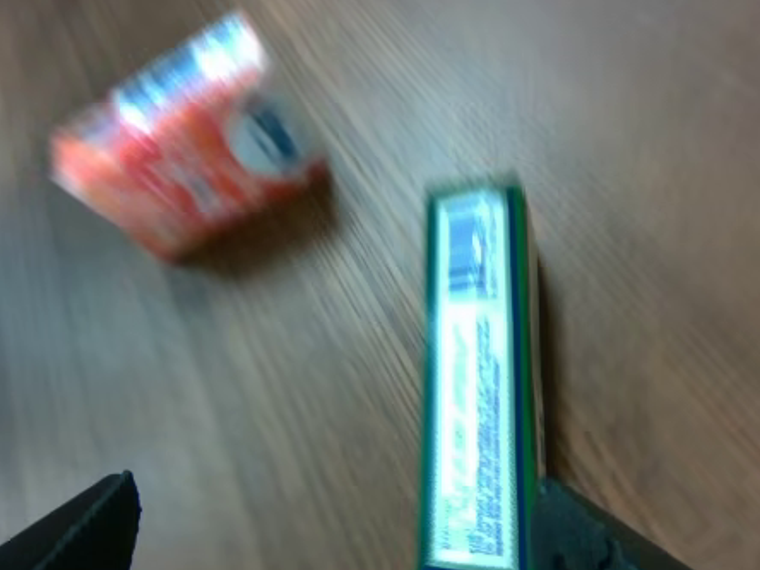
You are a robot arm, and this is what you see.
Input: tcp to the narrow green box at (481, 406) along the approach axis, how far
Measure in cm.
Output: 2.8 centimeters
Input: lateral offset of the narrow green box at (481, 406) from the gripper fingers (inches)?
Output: right: 1.3 inches
